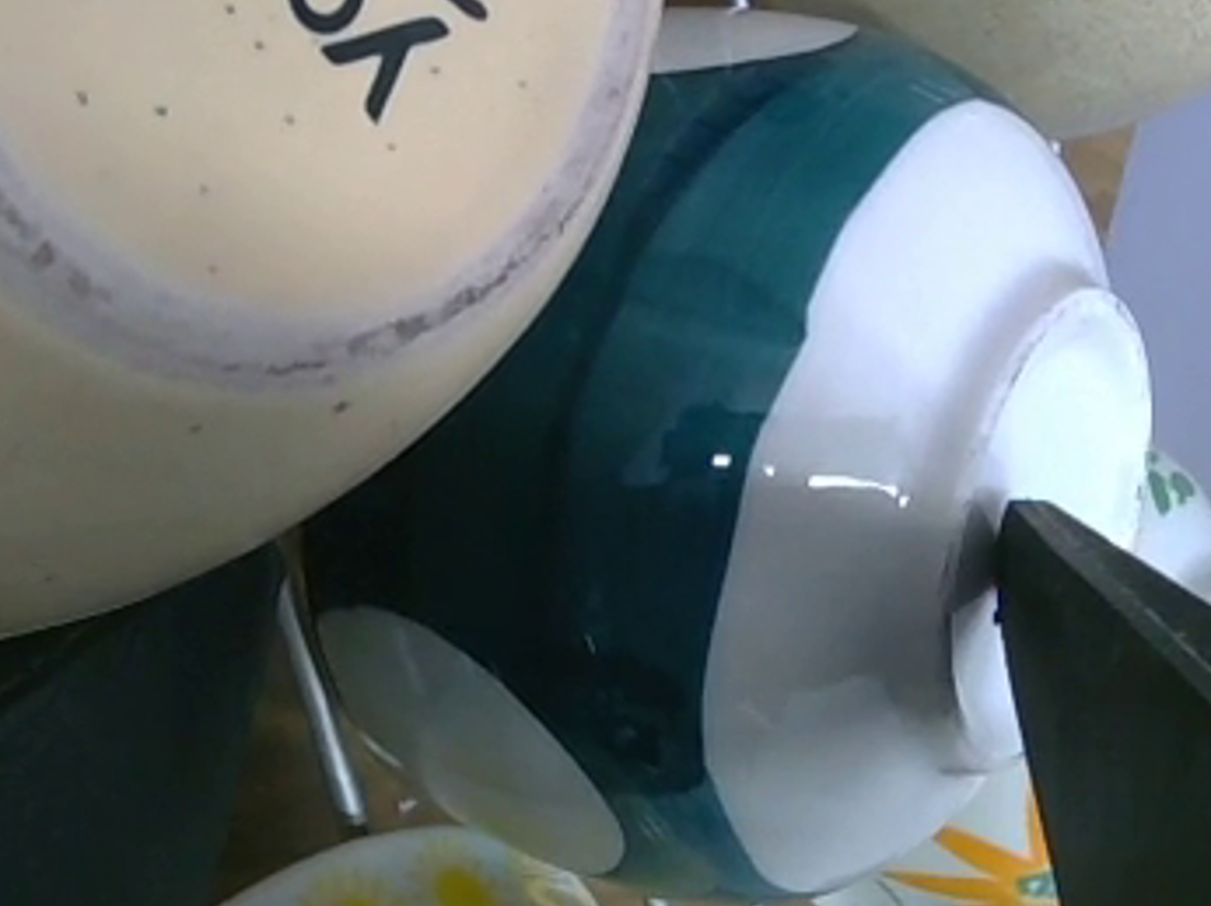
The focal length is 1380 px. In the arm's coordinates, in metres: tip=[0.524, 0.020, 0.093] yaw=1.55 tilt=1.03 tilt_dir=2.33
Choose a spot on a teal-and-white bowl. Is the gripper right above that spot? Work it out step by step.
Teal-and-white bowl: pixel (677, 453)
Where the gripper would land: (628, 535)
Offset right in the image ≈ -0.008 m (measured in the arm's xy plane; from this camera angle, the point appears right of the landing spot)
Offset up in the image ≈ 0.014 m
Image right, in the arm's axes = (cos(yaw), sin(yaw)) = (cos(1.55), sin(1.55)) = (0.021, 1.000)
Image up, in the arm's axes = (-sin(yaw), cos(yaw)) = (-1.000, 0.021)
Move = offset right · image right + offset up · image up = -0.008 · (0.021, 1.000) + 0.014 · (-1.000, 0.021) = (-0.014, -0.008) m
New position = tip + move = (0.524, 0.020) + (-0.014, -0.008) = (0.510, 0.012) m
Length of the move = √((-0.014)² + (-0.008)²) = 0.016 m
Lined up (within 0.02 m)? 0.016 < 0.02, so yes
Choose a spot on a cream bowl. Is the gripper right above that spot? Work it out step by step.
Cream bowl: pixel (82, 1)
Where the gripper would land: (628, 535)
Offset right in the image ≈ -0.073 m
Offset up in the image ≈ 0.053 m
Image right, in the arm's axes = (cos(yaw), sin(yaw)) = (cos(1.55), sin(1.55)) = (0.021, 1.000)
Image up, in the arm's axes = (-sin(yaw), cos(yaw)) = (-1.000, 0.021)
Move = offset right · image right + offset up · image up = -0.073 · (0.021, 1.000) + 0.053 · (-1.000, 0.021) = (-0.055, -0.072) m
New position = tip + move = (0.524, 0.020) + (-0.055, -0.072) = (0.469, -0.052) m
Length of the move = √((-0.055)² + (-0.072)²) = 0.091 m
Lined up (within 0.02 m)? 0.091 ≥ 0.02, so no
